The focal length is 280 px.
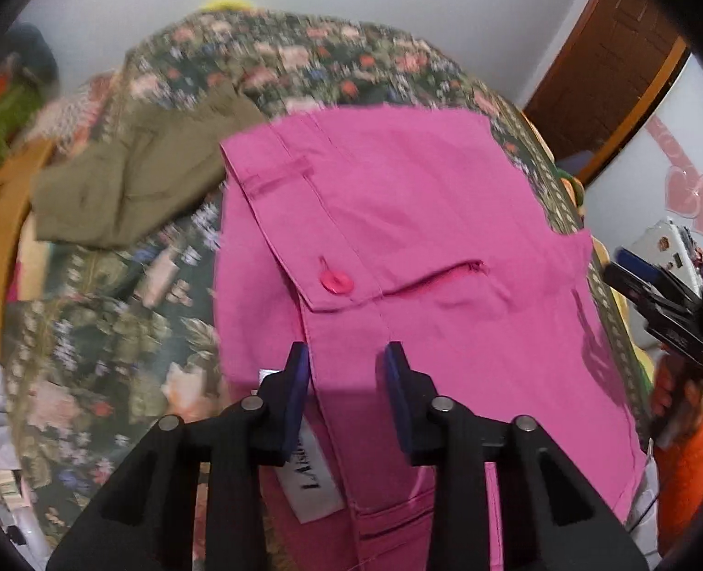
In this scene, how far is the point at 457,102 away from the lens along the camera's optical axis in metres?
0.291

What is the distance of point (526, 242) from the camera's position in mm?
213

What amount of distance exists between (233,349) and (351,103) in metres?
0.240

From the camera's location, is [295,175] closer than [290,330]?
No

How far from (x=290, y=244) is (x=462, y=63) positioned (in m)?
1.930

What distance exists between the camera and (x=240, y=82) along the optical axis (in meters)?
0.324

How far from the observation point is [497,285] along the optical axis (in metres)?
0.183

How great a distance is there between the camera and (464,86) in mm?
362

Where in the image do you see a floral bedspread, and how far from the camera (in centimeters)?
(115, 305), 18.1 centimeters

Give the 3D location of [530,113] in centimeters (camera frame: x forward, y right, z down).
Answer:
(155.6, 139.9, -131.9)

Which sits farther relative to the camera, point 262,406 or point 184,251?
point 184,251

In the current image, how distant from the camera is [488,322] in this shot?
0.174 meters

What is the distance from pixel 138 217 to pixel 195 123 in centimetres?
13.3

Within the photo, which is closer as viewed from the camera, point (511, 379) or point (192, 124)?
point (511, 379)

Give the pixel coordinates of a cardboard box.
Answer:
[0,222]

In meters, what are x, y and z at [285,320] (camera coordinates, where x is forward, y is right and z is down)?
(0.135, -0.032, 0.017)

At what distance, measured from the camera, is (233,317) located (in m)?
0.125

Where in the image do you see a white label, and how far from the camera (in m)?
(309,479), 0.087 m

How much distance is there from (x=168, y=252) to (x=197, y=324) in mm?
79

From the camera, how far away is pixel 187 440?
61 mm
